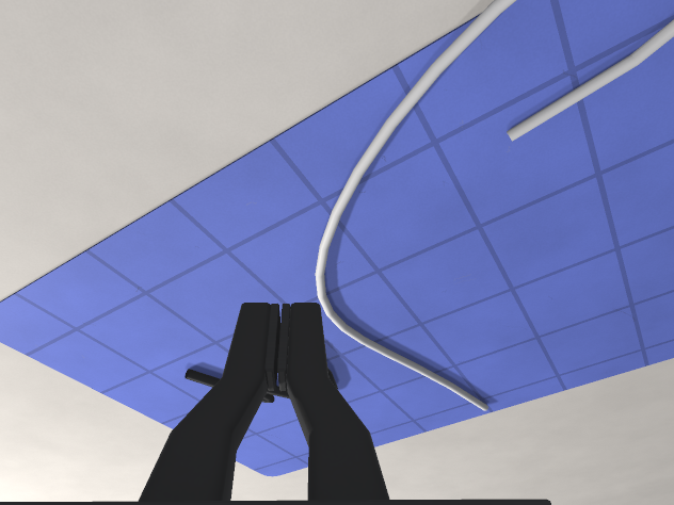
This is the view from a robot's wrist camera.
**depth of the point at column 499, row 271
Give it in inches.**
~9.0 in

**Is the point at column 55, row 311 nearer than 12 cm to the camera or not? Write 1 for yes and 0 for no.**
0

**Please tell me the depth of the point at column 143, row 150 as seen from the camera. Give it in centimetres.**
~17.2 cm

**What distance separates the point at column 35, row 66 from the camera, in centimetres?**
~14.9 cm

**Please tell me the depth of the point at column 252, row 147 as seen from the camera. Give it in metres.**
~0.174 m

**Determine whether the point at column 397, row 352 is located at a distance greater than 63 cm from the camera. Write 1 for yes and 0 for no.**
0

